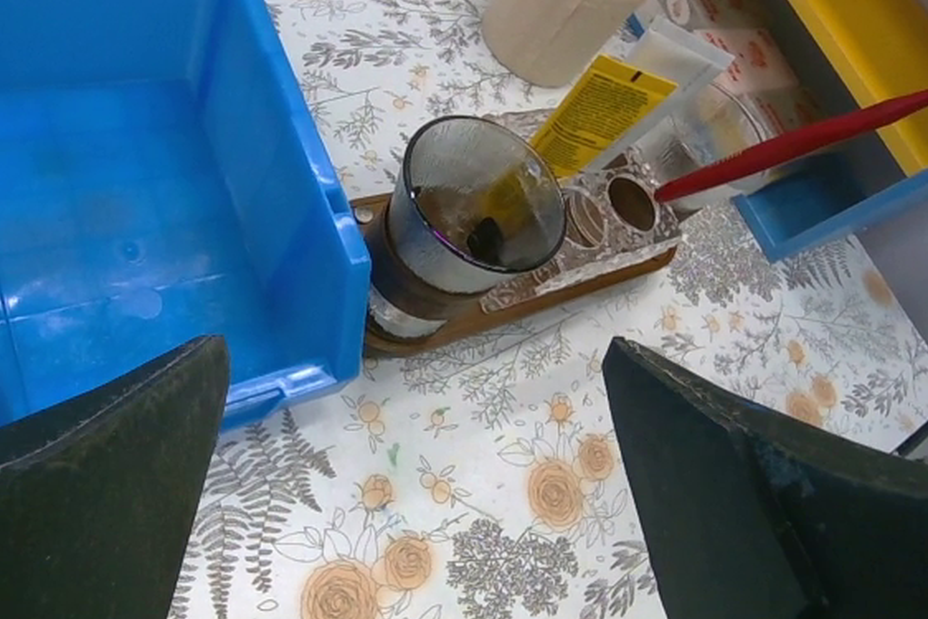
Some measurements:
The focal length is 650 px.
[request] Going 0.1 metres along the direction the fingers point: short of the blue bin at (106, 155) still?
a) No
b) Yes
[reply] b)
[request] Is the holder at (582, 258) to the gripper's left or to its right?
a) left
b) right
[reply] b)
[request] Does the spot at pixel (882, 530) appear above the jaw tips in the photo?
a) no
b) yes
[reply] a)
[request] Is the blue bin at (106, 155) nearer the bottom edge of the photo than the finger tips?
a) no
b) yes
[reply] a)
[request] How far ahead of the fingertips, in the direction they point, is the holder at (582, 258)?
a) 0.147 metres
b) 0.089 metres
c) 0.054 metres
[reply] a)
